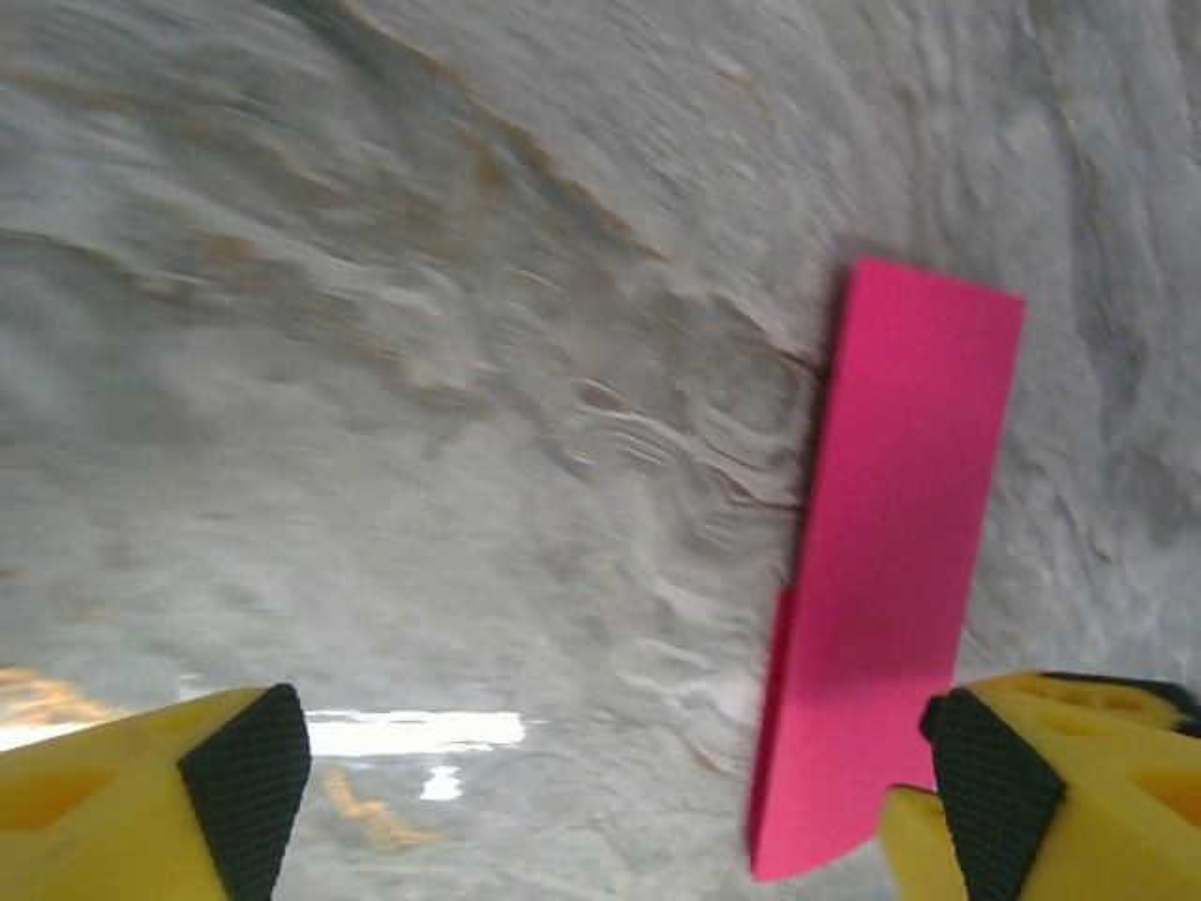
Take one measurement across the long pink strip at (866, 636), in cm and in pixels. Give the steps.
Physical span ≈ 20.2 cm
Edges: (821, 865), (938, 277)
Span in pixels = √((938 - 821)² + (865 - 277)²) = 600 px
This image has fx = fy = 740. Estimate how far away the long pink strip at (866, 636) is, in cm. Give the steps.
Distance = focal length · physical span / span in pixels = 740 · 20.2 / 600 = 24.9 cm
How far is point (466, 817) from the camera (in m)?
0.171
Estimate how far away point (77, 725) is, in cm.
12.3
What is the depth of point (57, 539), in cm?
11.7
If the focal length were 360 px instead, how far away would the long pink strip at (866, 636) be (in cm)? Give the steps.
Distance = focal length · physical span / span in pixels = 360 · 20.2 / 600 = 12.1 cm
